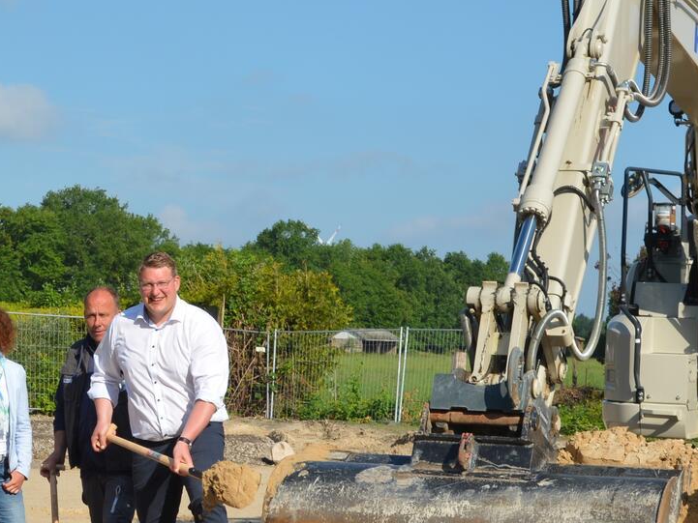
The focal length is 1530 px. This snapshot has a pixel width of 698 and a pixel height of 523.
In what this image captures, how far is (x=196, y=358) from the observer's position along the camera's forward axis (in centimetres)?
753

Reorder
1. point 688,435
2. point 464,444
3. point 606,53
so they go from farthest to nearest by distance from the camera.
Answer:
1. point 688,435
2. point 606,53
3. point 464,444

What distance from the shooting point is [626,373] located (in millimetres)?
12129

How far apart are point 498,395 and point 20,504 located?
109 inches

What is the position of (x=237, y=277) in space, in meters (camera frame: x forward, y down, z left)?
(25.49, 0.27, 1.86)

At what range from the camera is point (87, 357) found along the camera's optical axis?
27.1 feet

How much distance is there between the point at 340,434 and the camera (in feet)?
71.9

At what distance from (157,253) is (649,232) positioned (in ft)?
19.5

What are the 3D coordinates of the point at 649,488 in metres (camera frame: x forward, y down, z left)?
(6.32, 0.93, -1.22)

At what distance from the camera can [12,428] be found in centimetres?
792

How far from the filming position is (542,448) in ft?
22.5

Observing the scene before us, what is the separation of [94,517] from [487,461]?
239 centimetres

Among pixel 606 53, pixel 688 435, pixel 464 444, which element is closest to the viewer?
pixel 464 444

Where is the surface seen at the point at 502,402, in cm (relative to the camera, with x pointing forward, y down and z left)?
(689, 63, -69)

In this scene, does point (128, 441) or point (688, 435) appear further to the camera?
point (688, 435)

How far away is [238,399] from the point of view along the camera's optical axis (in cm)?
2445

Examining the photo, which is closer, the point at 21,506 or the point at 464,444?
the point at 464,444

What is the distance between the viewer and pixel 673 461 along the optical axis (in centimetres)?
949

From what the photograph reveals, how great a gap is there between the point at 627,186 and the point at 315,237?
213ft

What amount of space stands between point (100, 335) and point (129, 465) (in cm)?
89

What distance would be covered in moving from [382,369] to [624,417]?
40.0 ft

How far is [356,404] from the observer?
24.1m

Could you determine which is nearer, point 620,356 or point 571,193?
point 571,193
